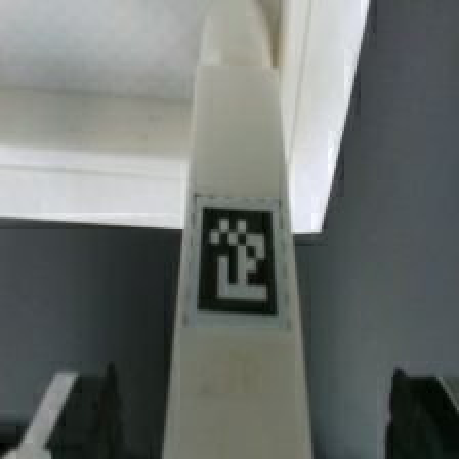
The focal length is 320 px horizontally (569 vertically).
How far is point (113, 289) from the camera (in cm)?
24.8
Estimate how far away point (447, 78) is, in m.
0.164
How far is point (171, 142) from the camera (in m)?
0.156
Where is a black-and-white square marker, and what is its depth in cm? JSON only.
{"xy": [238, 257], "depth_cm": 8.9}
